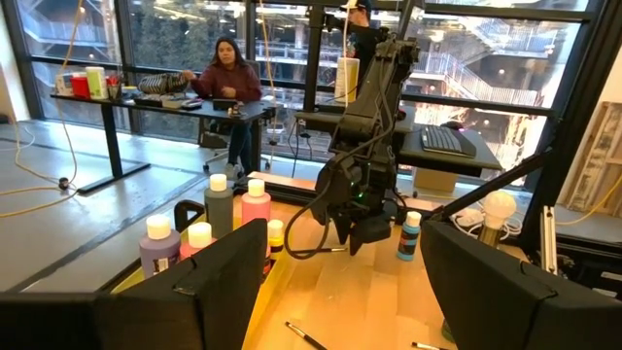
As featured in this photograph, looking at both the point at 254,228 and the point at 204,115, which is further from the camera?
the point at 204,115

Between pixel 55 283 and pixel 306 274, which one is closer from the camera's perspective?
pixel 306 274

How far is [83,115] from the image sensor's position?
12.759ft

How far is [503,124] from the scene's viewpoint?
3.24 m

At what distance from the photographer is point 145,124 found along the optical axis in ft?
12.83

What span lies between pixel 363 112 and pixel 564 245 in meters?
0.58

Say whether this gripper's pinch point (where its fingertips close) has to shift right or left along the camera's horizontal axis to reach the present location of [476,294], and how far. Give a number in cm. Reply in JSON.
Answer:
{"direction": "right", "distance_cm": 2.9}

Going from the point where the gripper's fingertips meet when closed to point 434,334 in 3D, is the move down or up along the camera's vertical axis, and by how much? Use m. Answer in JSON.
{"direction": "down", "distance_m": 0.217}

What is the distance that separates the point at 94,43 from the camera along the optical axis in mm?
3707

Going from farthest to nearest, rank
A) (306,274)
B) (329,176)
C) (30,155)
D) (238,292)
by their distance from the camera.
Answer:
(30,155) → (306,274) → (329,176) → (238,292)

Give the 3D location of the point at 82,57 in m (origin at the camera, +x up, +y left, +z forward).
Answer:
(1.469, 2.829, 3.797)

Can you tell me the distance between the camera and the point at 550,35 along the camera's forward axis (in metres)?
2.91

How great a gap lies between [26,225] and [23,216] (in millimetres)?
133

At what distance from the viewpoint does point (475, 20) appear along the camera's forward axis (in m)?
2.98

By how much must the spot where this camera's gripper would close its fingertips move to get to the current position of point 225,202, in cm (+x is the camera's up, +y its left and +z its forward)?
(-2.3, 16.2, 43.3)

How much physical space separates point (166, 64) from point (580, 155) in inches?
177.26

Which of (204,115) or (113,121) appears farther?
(113,121)

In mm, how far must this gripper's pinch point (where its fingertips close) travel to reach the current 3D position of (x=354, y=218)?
490

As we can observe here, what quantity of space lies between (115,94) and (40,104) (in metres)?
2.85

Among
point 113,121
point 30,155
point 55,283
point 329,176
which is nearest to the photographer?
point 329,176

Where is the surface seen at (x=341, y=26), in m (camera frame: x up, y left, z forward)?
(0.602, -0.110, 1.245)

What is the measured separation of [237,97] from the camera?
2470mm

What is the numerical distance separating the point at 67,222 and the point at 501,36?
3.96 metres

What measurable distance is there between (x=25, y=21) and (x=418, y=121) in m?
4.81

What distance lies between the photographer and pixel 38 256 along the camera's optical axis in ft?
5.95

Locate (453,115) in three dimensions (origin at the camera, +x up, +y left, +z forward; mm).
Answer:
(665, -1472, 3308)

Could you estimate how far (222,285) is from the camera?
0.07 m
